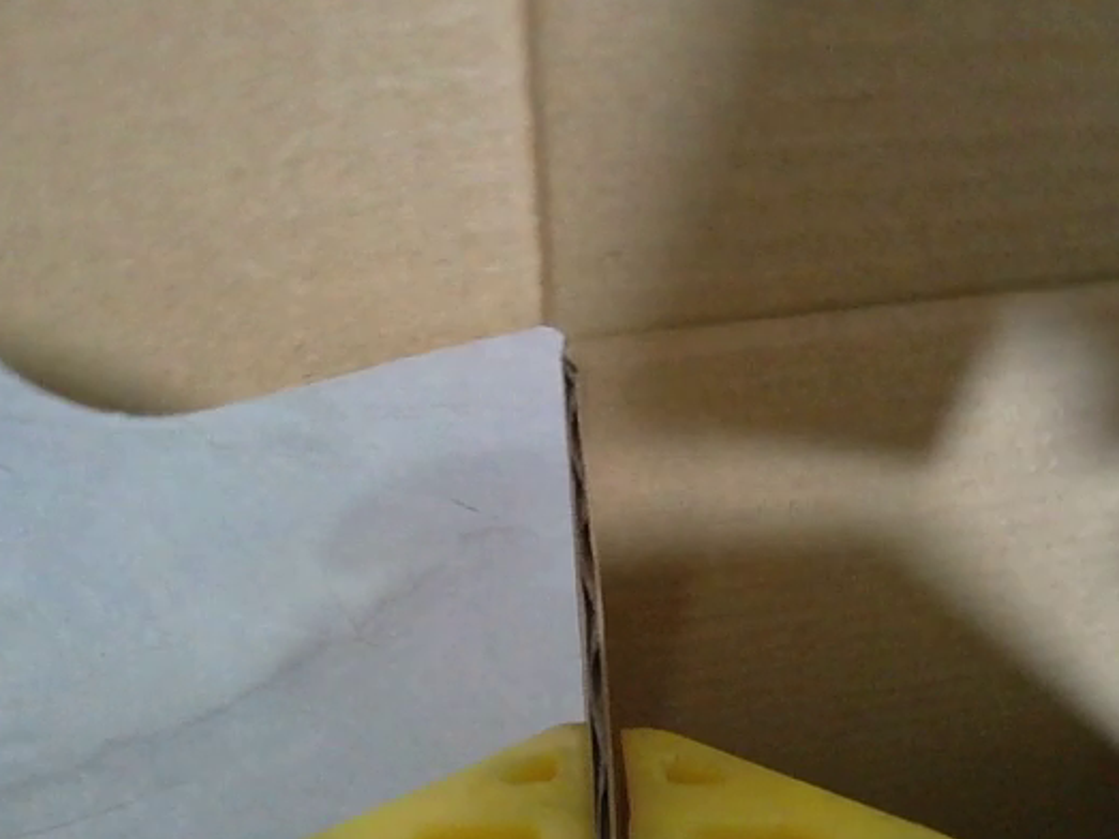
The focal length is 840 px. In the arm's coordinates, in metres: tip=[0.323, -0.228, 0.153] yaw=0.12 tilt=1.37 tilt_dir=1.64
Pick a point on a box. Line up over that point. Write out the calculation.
Box: at (782, 176)
Going straight down, the gripper lands: below the image
Gap right in the image: about -0.001 m
Gap up in the image: about 0.019 m
Image right, in the arm's axes = (cos(yaw), sin(yaw)) = (cos(0.12), sin(0.12)) = (0.993, 0.120)
Image up, in the arm's axes = (-sin(yaw), cos(yaw)) = (-0.120, 0.993)
Move = gap right * image right + gap up * image up = -0.001 * (0.993, 0.120) + 0.019 * (-0.120, 0.993) = (-0.003, 0.019) m
Goal = tip + move = (0.323, -0.228) + (-0.003, 0.019) = (0.320, -0.209) m
Length of the move = sqrt((-0.003)^2 + 0.019^2) = 0.019 m
Lined up before the move (within 0.02 m)? 0.019 < 0.02, so yes
